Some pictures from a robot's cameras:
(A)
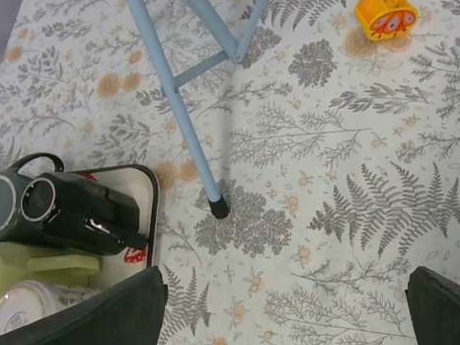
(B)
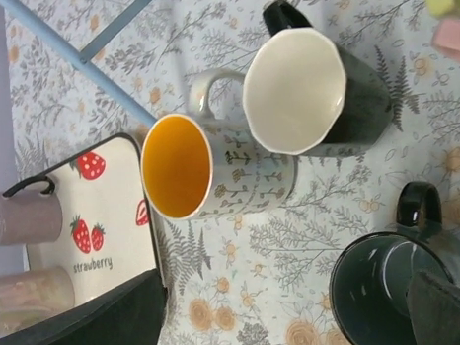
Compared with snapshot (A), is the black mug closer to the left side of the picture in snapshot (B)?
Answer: No
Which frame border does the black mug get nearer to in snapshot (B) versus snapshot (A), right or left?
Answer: Right
